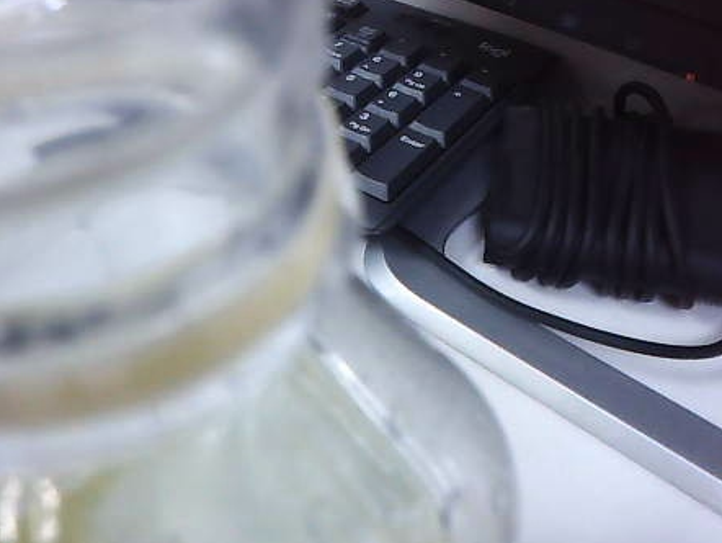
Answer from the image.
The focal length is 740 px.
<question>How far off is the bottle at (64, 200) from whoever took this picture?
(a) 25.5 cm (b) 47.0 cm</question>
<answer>a</answer>
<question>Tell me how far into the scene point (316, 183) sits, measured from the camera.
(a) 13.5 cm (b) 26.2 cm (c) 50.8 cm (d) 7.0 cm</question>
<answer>b</answer>
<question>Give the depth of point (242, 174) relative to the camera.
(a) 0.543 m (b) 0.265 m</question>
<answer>b</answer>
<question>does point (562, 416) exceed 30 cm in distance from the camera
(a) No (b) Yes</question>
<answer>a</answer>
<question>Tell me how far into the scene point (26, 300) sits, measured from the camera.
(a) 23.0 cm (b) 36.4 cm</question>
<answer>a</answer>
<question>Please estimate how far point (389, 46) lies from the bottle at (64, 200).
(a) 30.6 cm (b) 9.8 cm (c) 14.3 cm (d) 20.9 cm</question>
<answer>c</answer>
